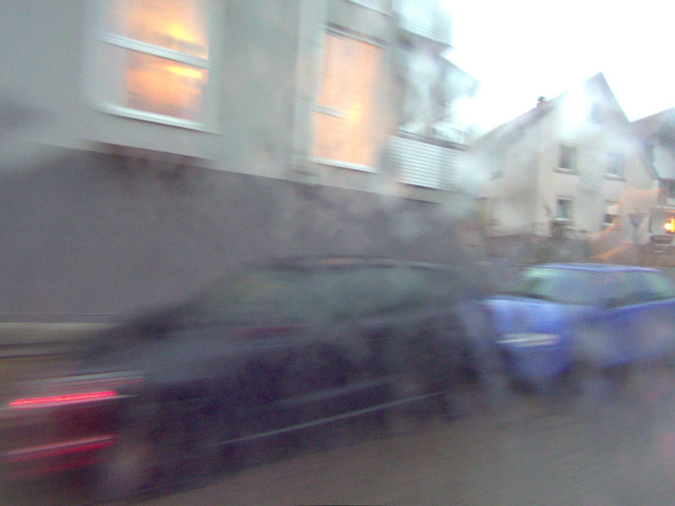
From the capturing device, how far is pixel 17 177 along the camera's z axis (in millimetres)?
5808

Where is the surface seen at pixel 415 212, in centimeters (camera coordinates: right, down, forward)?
(163, -82, 866)

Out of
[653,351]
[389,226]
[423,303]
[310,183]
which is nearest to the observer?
[423,303]

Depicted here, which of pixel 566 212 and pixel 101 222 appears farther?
pixel 566 212

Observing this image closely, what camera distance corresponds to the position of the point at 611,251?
63.2 feet

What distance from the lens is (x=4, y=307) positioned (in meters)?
5.77

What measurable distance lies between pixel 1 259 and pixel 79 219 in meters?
1.06

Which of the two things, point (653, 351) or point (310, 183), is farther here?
point (310, 183)

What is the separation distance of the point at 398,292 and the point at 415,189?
5094 millimetres

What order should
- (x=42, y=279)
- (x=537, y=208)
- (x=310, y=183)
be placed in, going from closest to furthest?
(x=42, y=279) < (x=310, y=183) < (x=537, y=208)

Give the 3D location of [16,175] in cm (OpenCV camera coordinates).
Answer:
(-441, -102, 579)

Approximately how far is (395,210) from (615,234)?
19232 mm

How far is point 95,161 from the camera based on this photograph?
6181 mm

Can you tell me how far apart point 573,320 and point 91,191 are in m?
6.68

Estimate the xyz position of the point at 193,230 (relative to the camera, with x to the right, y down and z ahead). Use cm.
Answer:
(-233, -36, 676)

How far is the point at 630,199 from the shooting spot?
22.2 meters

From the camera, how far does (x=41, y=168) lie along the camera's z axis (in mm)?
5946

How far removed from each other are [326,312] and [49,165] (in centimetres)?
503

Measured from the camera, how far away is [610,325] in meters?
5.01

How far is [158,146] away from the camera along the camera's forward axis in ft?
19.3

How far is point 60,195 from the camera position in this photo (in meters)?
6.02

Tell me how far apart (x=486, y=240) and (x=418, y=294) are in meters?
7.40

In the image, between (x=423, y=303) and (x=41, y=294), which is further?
(x=41, y=294)
